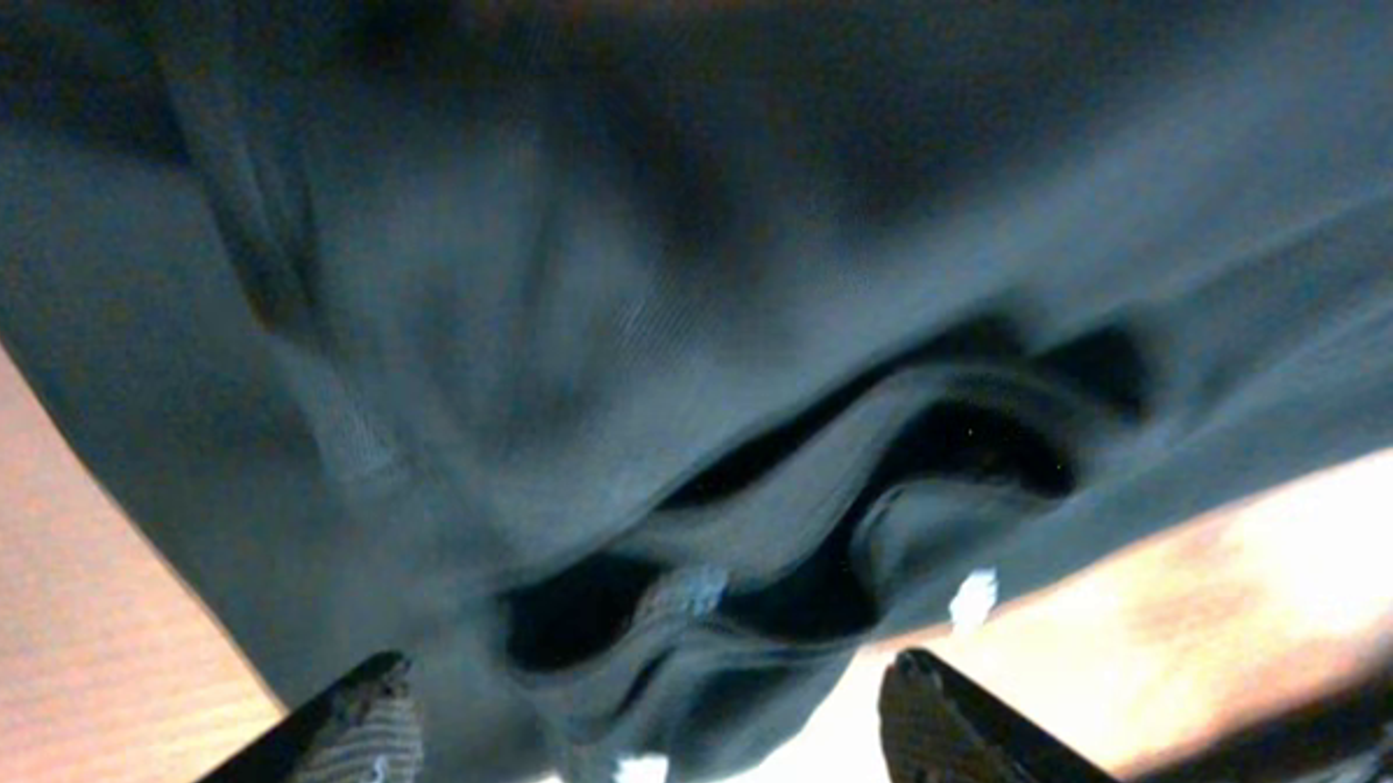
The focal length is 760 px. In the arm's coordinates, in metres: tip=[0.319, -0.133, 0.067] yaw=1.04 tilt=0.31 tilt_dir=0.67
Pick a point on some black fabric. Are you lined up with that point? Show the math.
Black fabric: pixel (676, 325)
Spot straight below the gripper: (579, 493)
Offset right in the image ≈ 0.014 m
Offset up in the image ≈ 0.034 m
Image right, in the arm's axes = (cos(yaw), sin(yaw)) = (cos(1.04), sin(1.04)) = (0.506, 0.862)
Image up, in the arm's axes = (-sin(yaw), cos(yaw)) = (-0.862, 0.506)
Move = offset right × image right + offset up × image up = 0.014 × (0.506, 0.862) + 0.034 × (-0.862, 0.506) = (-0.022, 0.029) m
New position = tip + move = (0.319, -0.133) + (-0.022, 0.029) = (0.297, -0.104) m
Length of the move = √((-0.022)² + 0.029²) = 0.036 m
Lined up (within 0.02 m)? 0.036 ≥ 0.02, so no
